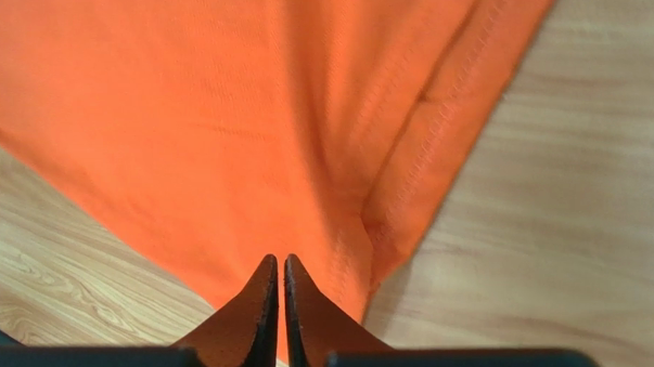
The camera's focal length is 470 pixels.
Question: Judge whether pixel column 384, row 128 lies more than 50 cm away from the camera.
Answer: nope

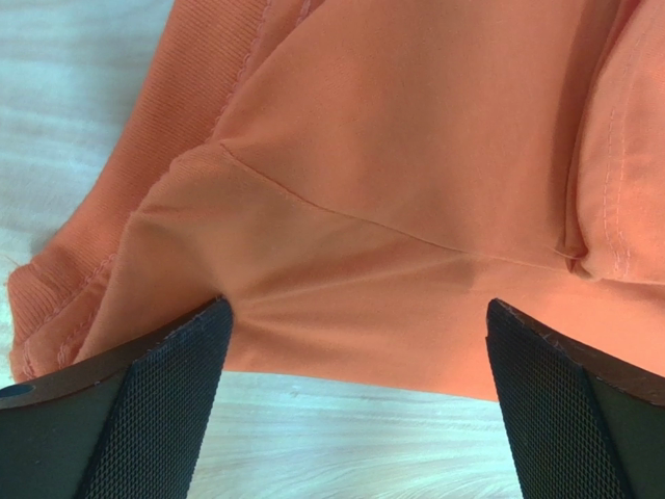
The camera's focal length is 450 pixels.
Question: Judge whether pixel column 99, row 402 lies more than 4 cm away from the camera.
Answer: yep

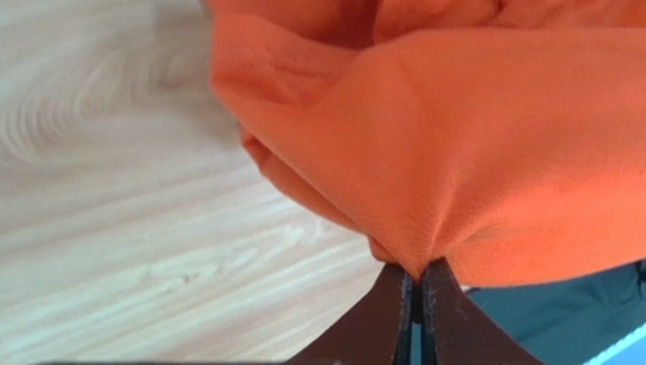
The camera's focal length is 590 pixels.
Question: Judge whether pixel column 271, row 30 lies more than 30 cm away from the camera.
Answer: nope

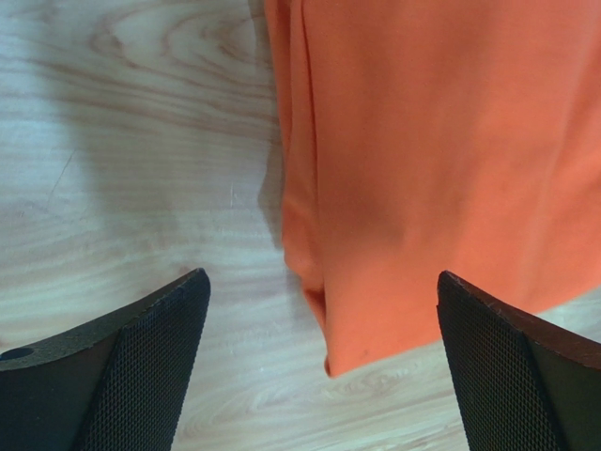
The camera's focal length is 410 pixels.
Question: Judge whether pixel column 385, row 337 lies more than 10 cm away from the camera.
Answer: yep

